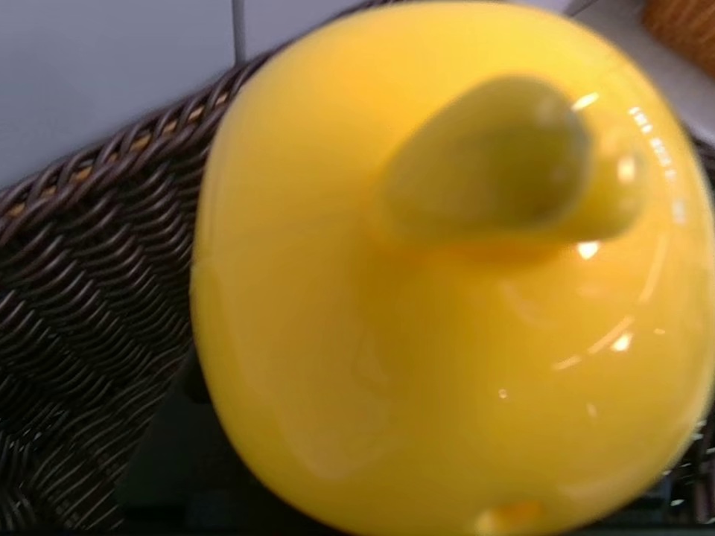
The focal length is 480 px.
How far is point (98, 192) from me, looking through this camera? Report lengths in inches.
5 in

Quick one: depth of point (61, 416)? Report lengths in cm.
18 cm

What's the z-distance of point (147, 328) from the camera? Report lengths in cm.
19 cm

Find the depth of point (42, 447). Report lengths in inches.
7 in

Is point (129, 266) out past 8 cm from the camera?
yes

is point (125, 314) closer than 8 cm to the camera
no

